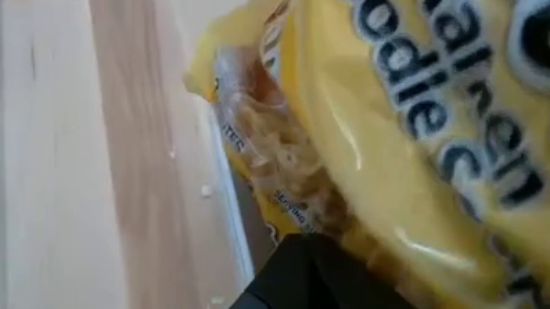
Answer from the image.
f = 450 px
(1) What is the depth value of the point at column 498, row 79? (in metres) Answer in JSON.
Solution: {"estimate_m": 0.083}
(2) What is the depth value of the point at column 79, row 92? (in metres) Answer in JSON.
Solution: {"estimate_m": 0.204}
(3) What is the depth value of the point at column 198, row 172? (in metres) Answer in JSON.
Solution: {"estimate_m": 0.194}
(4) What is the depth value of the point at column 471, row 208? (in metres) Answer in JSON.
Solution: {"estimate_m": 0.085}
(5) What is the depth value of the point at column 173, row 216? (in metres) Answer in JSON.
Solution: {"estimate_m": 0.183}
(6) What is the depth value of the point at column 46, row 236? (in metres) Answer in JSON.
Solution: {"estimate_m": 0.171}
